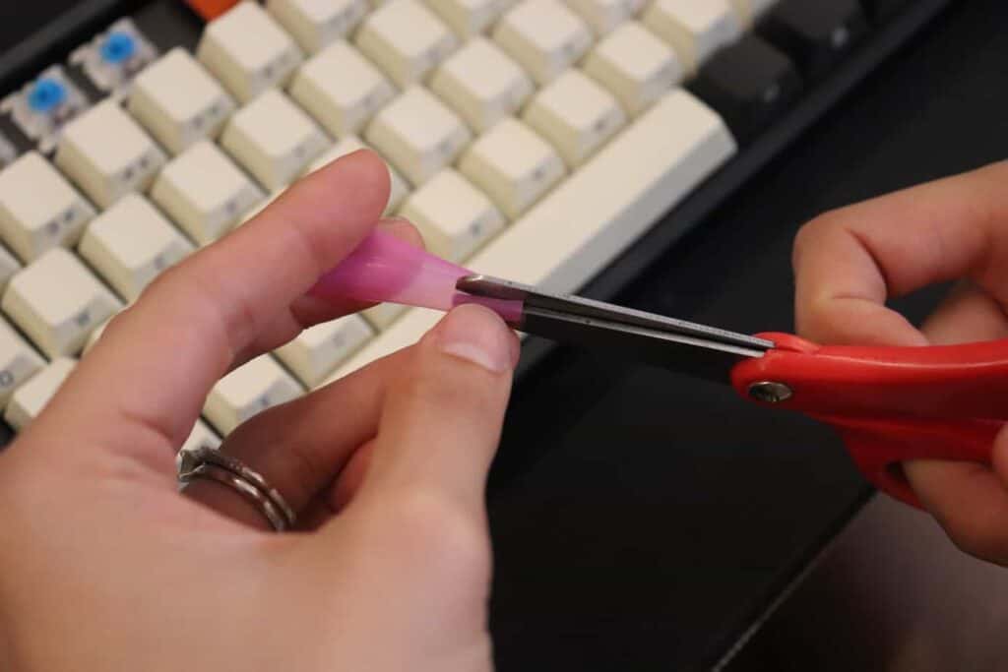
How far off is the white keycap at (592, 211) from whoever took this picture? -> ~12.5 in
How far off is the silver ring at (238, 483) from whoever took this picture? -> ~10.8 in
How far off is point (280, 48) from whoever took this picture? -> ~12.8 in
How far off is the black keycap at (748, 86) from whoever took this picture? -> ~12.9 in
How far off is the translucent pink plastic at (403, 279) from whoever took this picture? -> ~10.7 in
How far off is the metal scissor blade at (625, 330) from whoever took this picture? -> ~10.6 in
